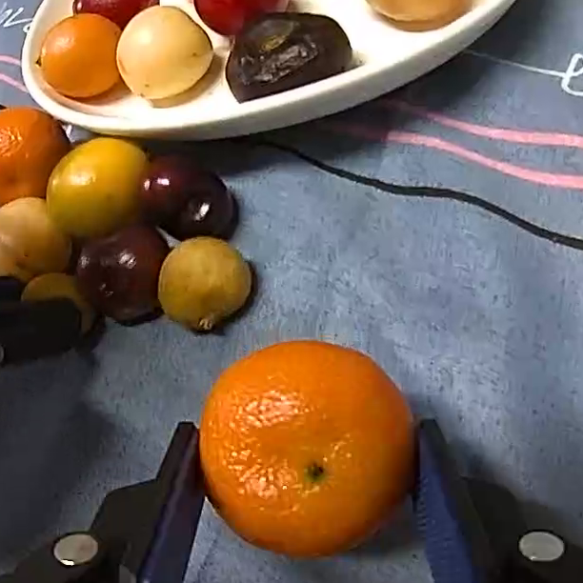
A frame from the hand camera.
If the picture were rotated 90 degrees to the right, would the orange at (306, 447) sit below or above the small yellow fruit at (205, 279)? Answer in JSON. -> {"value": "below"}
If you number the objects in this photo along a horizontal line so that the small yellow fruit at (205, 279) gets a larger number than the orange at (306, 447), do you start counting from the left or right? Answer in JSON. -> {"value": "right"}
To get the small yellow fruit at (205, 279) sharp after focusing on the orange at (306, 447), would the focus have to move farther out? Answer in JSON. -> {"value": "yes"}
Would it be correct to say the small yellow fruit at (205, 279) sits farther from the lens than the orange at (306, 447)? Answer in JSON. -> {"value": "yes"}
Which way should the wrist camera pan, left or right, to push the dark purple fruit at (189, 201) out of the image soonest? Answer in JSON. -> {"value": "right"}
